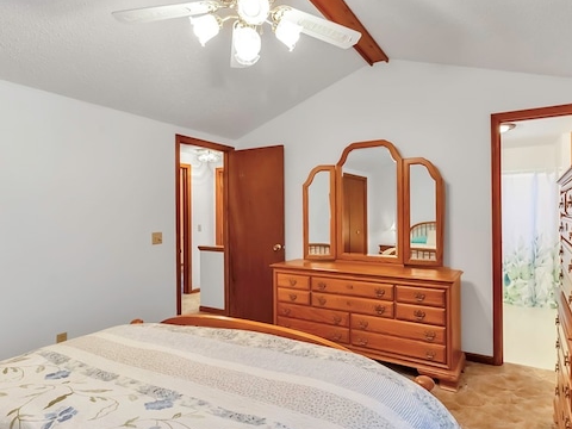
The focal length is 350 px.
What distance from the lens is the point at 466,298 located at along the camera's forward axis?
111 inches

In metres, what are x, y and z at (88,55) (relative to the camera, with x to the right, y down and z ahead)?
(-1.21, -0.98, 2.22)

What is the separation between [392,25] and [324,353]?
214 centimetres

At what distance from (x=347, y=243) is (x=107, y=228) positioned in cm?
203

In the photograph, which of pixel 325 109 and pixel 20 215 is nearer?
pixel 20 215

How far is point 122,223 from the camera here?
9.62ft

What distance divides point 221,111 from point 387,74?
156 cm

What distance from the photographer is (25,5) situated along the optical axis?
1.77 m

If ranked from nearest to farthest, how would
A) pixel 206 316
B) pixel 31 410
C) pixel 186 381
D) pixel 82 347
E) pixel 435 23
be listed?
pixel 31 410
pixel 186 381
pixel 82 347
pixel 206 316
pixel 435 23

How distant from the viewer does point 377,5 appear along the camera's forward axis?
207 cm

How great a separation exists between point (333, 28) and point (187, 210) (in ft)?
14.3

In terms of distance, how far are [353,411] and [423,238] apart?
7.38 feet

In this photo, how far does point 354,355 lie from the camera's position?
1.26 m

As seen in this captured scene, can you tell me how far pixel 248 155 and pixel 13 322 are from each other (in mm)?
2481

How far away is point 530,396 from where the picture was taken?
88.5 inches

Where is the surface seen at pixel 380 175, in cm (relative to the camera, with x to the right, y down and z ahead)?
(85, -34, 310)

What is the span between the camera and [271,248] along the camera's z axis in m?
3.73

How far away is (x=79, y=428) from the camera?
2.67ft

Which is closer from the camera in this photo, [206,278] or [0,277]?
[0,277]

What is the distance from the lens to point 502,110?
8.78ft

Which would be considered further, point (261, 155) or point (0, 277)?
point (261, 155)

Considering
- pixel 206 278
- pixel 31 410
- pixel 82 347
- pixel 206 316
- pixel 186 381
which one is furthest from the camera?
pixel 206 278

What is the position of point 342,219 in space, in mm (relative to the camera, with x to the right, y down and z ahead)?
(532, 52, 3257)
